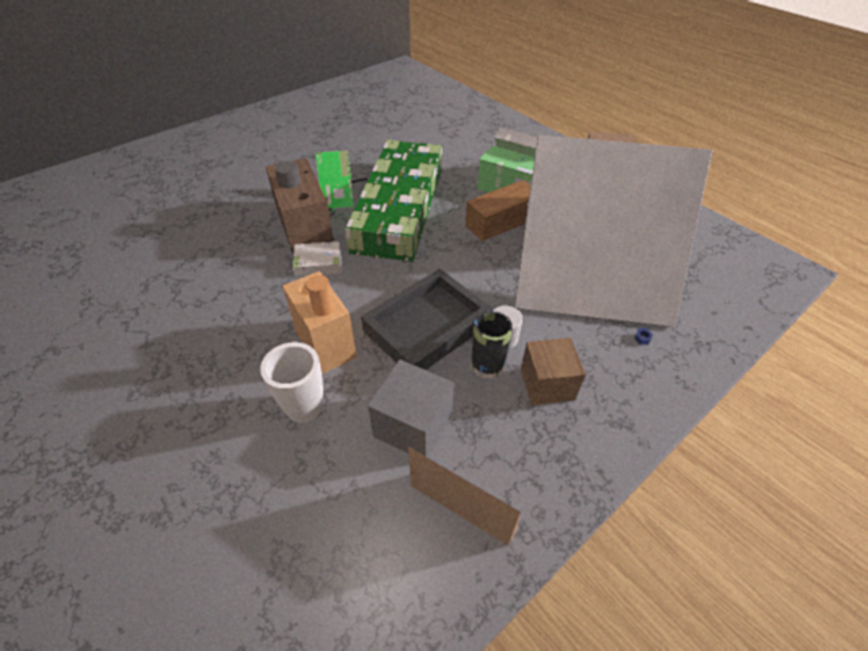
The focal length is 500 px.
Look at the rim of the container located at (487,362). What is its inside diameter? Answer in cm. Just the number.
3.2
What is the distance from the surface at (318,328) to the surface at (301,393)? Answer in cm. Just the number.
6.5
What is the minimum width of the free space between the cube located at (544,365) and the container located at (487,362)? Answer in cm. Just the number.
1.5
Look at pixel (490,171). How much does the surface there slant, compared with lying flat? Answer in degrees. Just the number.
90
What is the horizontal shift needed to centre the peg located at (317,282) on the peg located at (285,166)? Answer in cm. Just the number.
22.1
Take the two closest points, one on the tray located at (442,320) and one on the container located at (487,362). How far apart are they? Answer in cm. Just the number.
1.8
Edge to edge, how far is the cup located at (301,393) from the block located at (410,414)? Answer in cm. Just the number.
5.0
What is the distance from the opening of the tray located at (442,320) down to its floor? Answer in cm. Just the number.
1.5
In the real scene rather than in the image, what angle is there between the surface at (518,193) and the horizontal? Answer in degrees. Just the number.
1
